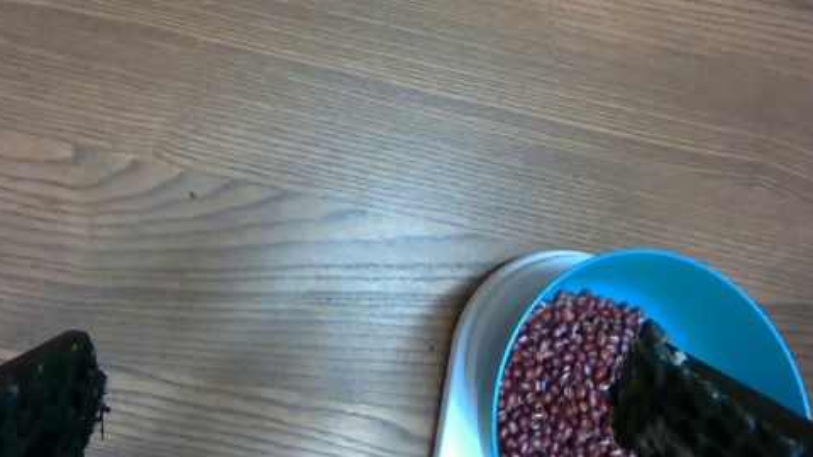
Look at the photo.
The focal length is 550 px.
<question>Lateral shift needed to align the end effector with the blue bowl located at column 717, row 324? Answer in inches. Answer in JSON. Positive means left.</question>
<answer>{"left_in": -7.5}</answer>
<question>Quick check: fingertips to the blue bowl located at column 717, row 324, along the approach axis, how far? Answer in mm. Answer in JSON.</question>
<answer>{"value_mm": 162}</answer>
